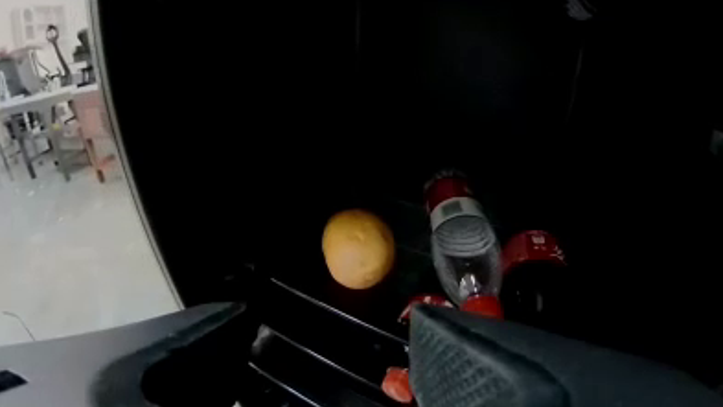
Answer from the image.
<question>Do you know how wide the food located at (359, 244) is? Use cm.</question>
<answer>6.5 cm</answer>
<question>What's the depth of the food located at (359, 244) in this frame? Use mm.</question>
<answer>237 mm</answer>
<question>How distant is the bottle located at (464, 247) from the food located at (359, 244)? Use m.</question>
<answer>0.110 m</answer>
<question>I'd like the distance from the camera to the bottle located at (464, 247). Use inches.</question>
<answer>10.0 in</answer>
